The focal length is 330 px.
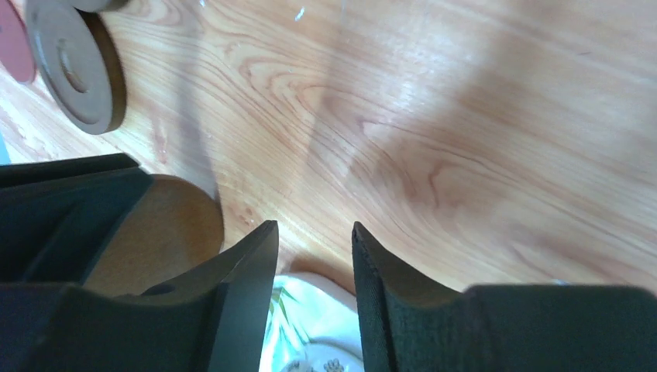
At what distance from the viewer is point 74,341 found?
36 millimetres

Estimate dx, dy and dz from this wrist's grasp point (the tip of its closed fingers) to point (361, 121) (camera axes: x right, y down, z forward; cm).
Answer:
(2.3, -4.9, 0.8)

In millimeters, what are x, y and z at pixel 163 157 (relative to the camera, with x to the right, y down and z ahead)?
(-125, -21, 258)

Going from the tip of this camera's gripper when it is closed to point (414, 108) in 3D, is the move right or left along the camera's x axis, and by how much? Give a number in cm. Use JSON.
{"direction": "right", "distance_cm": 4.4}

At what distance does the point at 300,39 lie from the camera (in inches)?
6.20

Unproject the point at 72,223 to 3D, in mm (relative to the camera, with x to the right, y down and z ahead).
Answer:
(-120, 19, 157)

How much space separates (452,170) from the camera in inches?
5.67

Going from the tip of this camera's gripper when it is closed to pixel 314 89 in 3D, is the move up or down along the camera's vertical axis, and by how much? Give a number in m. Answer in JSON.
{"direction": "up", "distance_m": 0.066}

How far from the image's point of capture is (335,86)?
0.158m

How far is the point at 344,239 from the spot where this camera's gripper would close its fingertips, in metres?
0.048

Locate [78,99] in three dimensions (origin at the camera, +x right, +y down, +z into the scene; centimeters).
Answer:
(-20.6, -7.0, 27.5)

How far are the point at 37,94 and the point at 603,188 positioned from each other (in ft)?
1.501

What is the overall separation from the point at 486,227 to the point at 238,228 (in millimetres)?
166

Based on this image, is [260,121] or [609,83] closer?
[609,83]

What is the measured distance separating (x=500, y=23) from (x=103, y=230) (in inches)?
7.95

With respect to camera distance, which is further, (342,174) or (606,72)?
(342,174)

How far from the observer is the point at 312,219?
0.200 metres

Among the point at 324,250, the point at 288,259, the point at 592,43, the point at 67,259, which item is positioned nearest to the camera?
the point at 592,43

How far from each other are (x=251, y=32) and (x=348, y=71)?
0.192ft

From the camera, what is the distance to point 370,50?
0.142m

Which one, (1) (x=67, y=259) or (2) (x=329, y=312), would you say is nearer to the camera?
(1) (x=67, y=259)

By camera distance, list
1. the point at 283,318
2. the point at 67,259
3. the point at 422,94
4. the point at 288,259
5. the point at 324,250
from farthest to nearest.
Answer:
the point at 283,318
the point at 288,259
the point at 324,250
the point at 67,259
the point at 422,94

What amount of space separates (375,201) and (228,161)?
0.341ft

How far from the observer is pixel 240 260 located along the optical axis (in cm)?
9.6

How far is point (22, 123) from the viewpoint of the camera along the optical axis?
1.263ft

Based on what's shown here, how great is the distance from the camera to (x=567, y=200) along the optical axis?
0.125 m
